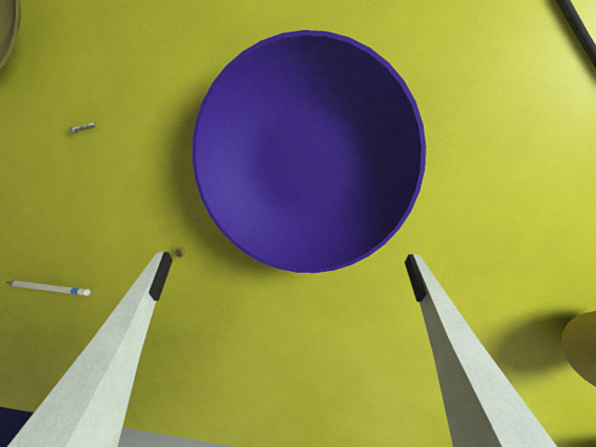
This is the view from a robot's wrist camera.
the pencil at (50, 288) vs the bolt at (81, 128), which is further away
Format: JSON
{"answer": "pencil"}
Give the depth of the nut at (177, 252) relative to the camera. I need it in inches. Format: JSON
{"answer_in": 11.1}
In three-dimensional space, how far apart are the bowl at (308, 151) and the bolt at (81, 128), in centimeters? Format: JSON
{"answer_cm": 21.2}
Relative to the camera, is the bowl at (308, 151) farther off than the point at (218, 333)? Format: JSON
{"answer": false}
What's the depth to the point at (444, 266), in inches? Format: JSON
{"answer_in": 9.3}
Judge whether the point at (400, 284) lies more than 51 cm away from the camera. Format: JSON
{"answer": false}
